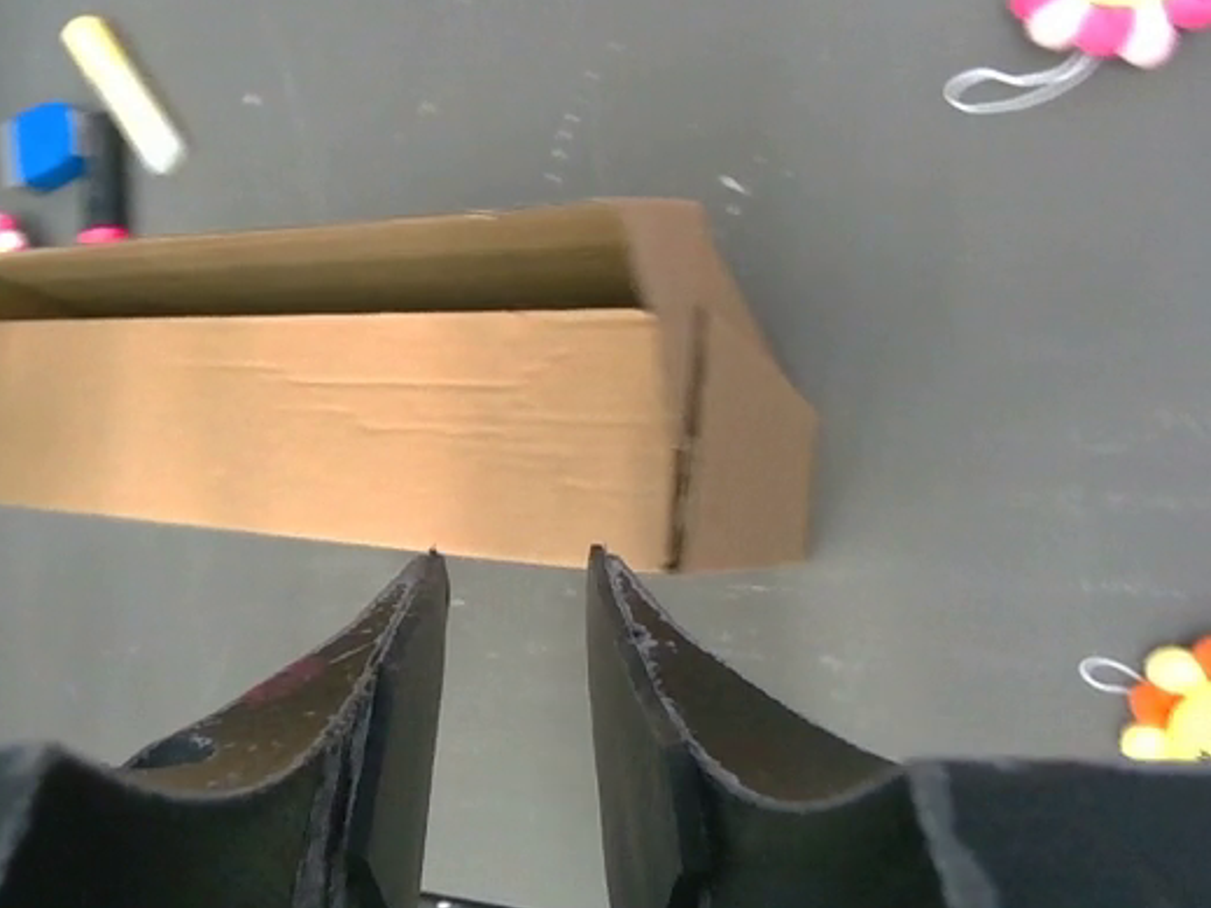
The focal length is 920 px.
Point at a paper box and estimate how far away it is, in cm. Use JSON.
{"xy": [530, 386], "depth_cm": 21.3}
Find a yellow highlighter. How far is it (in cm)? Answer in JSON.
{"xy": [89, 40], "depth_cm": 52.7}
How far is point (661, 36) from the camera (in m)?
0.399
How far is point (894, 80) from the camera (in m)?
0.357
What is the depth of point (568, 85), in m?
0.416
